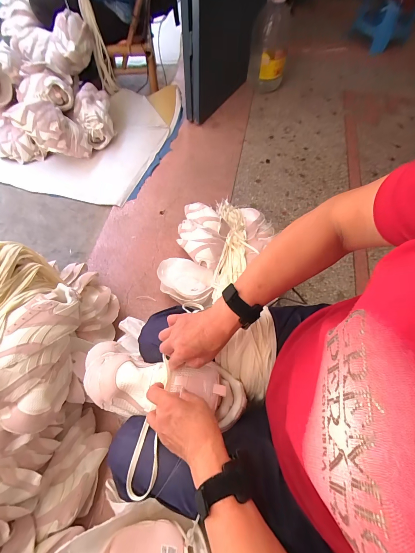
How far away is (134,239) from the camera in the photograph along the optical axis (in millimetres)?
1059

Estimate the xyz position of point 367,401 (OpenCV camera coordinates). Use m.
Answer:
(0.098, 0.077, 0.158)

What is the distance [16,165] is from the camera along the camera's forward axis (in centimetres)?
128.6

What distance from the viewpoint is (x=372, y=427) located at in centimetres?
15.0

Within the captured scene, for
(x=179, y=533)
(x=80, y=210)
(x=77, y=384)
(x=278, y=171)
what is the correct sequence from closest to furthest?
(x=179, y=533), (x=77, y=384), (x=80, y=210), (x=278, y=171)

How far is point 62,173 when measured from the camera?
1.344m

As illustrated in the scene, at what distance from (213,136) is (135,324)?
1.143 m

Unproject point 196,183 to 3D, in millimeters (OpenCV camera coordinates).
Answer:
(-52, -454, 1258)

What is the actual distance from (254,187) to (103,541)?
122.0 centimetres

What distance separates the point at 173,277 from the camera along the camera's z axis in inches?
35.79

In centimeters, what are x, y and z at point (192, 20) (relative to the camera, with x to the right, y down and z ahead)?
(-5.7, -97.6, 98.4)

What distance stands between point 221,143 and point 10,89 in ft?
3.275

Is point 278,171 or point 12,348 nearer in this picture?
point 12,348

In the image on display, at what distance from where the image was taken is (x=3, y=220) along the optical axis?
113.1 cm

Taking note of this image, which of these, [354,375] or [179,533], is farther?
[179,533]

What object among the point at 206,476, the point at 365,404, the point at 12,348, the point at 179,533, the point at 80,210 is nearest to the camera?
the point at 365,404

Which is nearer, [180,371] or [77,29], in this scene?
[180,371]

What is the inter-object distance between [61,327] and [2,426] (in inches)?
7.72

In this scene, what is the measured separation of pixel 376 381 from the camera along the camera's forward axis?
0.512 feet

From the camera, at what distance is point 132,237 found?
3.480 feet

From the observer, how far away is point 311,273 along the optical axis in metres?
0.328

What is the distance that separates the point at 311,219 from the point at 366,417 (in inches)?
8.63

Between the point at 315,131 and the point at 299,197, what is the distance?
0.558 m
